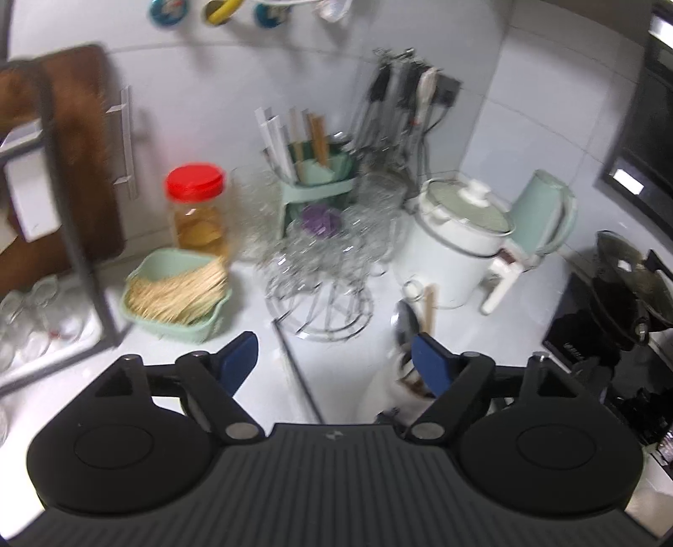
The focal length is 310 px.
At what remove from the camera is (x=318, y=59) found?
47.4 cm

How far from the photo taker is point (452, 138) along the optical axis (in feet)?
3.068

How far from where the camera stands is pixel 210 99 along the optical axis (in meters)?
0.405

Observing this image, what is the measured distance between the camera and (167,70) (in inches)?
13.02

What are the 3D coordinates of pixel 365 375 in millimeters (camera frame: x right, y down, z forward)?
(41, 151, 418)

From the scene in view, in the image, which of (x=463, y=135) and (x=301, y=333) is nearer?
(x=301, y=333)

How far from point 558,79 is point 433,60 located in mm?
480

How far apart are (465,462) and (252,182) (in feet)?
1.504

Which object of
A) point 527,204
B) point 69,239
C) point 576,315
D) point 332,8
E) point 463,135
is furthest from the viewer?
point 463,135

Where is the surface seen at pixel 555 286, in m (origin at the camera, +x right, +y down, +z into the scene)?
(0.605, 0.058, 0.718)

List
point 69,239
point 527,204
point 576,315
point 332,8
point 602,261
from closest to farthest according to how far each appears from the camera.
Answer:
point 69,239 < point 332,8 < point 602,261 < point 576,315 < point 527,204

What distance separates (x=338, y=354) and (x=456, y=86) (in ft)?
2.656

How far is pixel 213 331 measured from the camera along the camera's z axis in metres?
0.405

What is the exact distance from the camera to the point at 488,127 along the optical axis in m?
0.957

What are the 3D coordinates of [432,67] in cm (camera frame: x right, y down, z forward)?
(18.6, -38.0, 50.0)

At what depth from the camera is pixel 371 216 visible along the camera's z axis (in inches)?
19.14

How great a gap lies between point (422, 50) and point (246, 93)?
455mm

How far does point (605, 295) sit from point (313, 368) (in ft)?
2.182

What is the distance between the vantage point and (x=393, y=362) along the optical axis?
0.289m

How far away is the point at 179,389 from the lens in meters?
0.082

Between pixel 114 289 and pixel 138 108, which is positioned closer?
pixel 138 108

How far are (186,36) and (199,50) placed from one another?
0.104ft

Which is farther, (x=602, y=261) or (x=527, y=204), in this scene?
(x=527, y=204)
